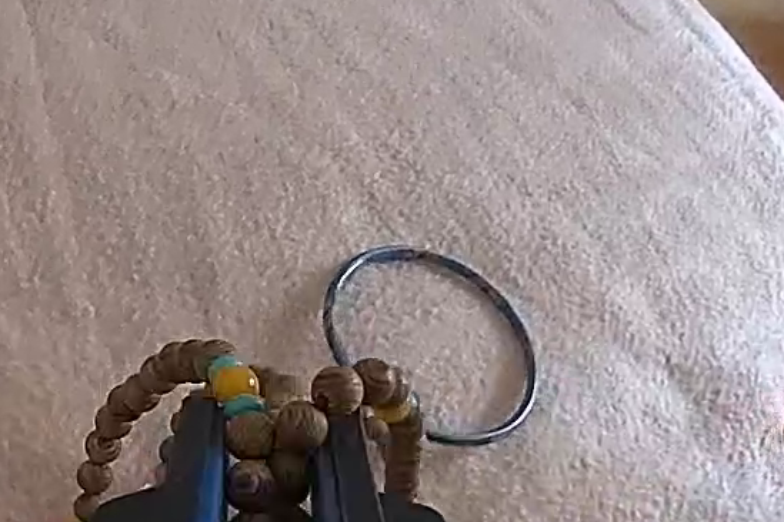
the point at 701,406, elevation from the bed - 0 millimeters
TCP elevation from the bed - 78 millimeters
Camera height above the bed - 193 millimeters
